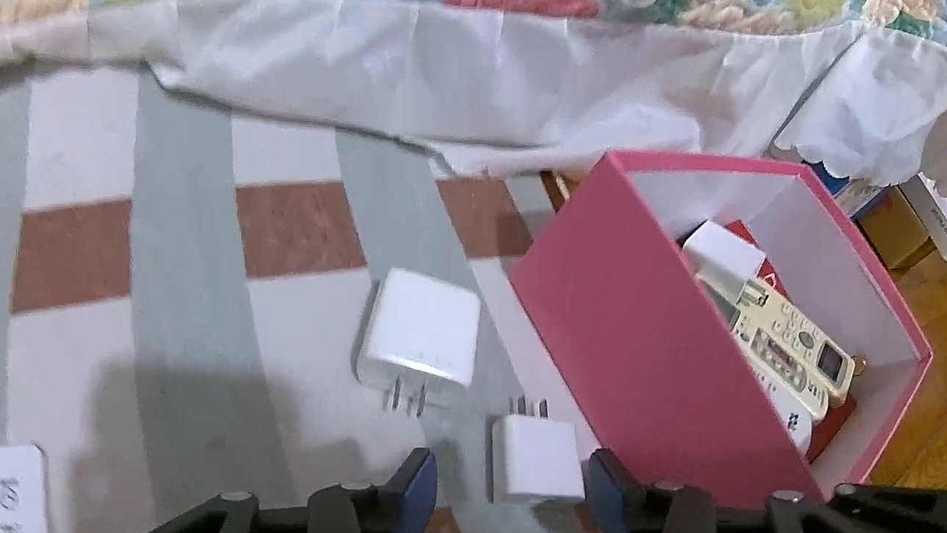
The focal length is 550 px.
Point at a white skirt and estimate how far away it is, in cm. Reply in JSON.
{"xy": [501, 56], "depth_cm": 32.1}
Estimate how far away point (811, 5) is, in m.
0.359
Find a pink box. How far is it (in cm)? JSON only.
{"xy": [655, 350], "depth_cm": 25.6}
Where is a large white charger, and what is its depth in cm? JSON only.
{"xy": [420, 332], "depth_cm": 25.7}
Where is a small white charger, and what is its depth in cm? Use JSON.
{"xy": [535, 461], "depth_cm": 25.7}
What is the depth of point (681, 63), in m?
0.389
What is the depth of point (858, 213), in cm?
64.9
